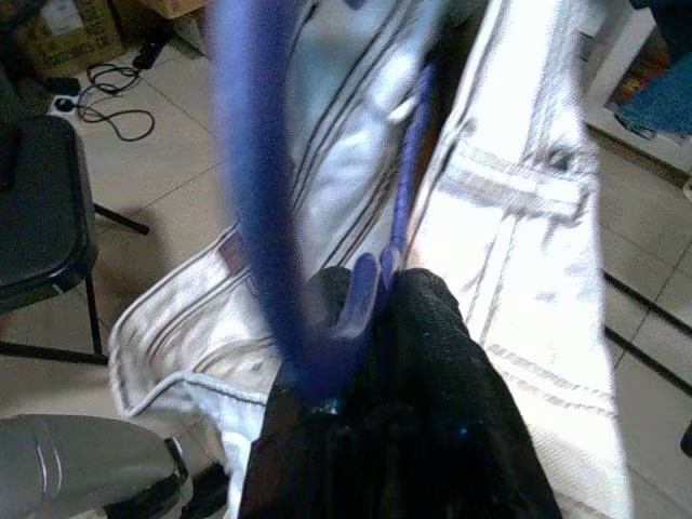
Query: Point x=278, y=410 or point x=69, y=243: which one is farther away from the camera?
Result: Point x=69, y=243.
Query: How far back from the lens is point x=261, y=93?
Result: 2.8 in.
Query: How far off is point x=72, y=163 from whoever took this picture?
Result: 31.0 in.
Query: How far is point x=72, y=163 away from point x=435, y=343?
Result: 35.4 in.
Query: quick q: point x=95, y=443 under 40 in from the cam? Reply YES or NO.
Result: YES.
Query: If I'm looking through this camera, how far away is point x=435, y=343?
Result: 2.6 in.
Query: Please tell me the depth of point x=244, y=65 as seen from the camera.
Result: 2.7 in.
